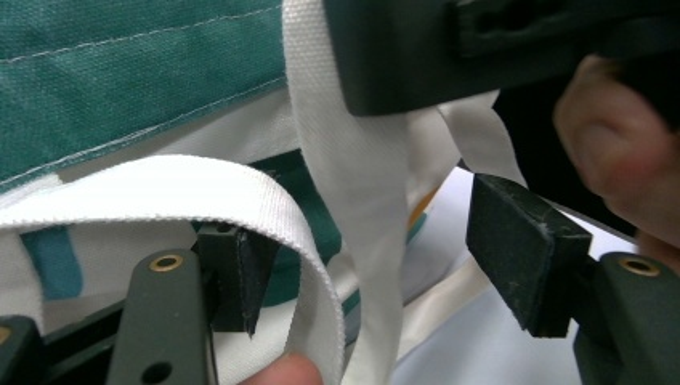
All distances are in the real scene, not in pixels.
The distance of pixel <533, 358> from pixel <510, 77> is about 21.0 cm.
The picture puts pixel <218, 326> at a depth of 7.7 cm.
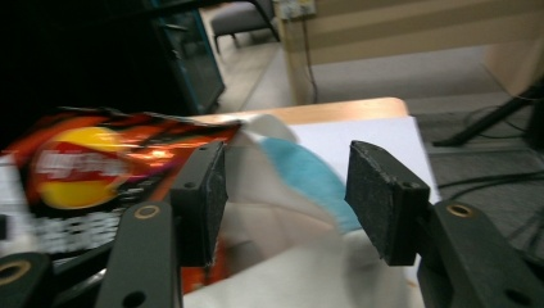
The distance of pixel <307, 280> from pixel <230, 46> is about 367.0 cm.
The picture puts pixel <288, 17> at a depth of 138.4 cm.
